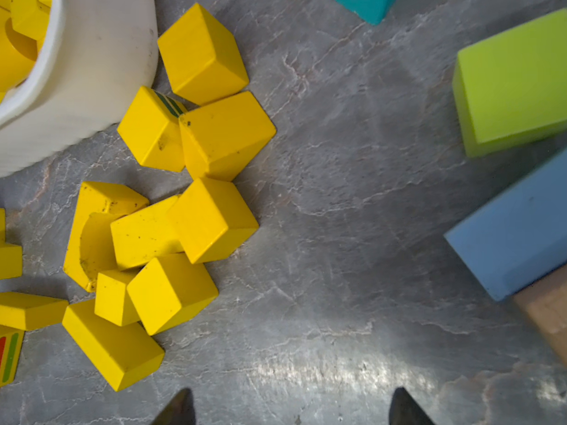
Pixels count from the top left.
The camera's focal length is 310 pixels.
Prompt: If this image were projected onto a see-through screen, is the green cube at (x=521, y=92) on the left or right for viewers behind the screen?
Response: left

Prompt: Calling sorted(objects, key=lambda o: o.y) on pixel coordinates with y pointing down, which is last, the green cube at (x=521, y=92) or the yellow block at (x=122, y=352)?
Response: the yellow block

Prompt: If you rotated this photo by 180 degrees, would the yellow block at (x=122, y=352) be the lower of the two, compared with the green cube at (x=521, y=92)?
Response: no

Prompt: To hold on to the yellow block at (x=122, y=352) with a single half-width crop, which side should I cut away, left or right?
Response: right

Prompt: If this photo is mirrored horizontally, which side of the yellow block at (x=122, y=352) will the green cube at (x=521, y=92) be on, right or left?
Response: left

